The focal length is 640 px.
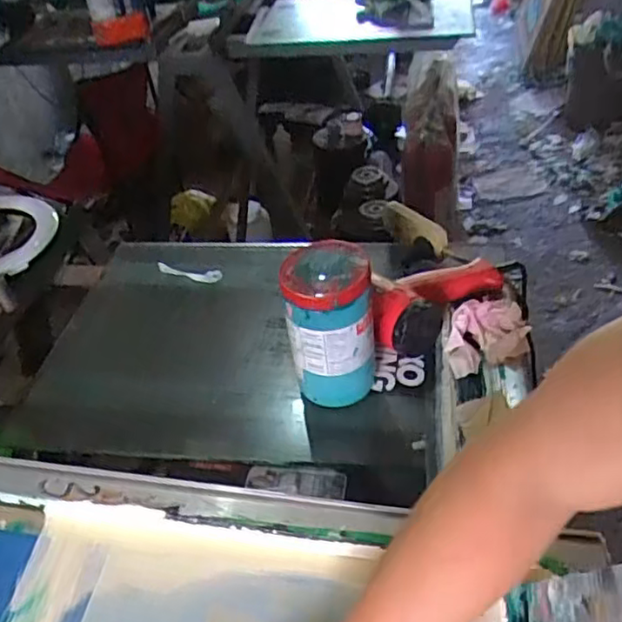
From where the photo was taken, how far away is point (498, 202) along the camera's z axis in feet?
9.10

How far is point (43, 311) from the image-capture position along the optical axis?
1.02 m

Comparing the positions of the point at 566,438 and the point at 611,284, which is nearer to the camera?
the point at 566,438

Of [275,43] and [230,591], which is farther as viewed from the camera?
[275,43]

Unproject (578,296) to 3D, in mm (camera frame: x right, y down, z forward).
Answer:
(979, -54, 2306)

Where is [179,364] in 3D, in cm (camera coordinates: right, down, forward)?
(-17.1, 6.9, 83.5)

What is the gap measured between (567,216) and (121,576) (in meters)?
2.53

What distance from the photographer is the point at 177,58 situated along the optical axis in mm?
1933

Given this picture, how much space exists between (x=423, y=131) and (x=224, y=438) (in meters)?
1.47

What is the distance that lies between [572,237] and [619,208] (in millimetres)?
300

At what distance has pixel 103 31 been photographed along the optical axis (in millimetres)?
1900

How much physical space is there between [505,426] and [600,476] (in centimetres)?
6.6

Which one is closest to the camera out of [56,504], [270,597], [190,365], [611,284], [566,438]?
[566,438]

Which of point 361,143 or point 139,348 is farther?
point 361,143

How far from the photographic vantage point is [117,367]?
83.2 cm

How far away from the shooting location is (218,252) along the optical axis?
3.265 feet

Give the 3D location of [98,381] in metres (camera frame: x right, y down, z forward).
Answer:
(-0.277, 0.092, 0.841)

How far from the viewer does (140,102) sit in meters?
2.33

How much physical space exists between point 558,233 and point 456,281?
1.95 metres

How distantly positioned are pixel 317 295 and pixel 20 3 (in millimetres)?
1833

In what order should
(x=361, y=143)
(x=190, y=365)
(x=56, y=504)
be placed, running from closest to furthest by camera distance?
(x=56, y=504) → (x=190, y=365) → (x=361, y=143)

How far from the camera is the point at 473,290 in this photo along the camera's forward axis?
83.2cm

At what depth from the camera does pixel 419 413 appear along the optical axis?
0.73 metres
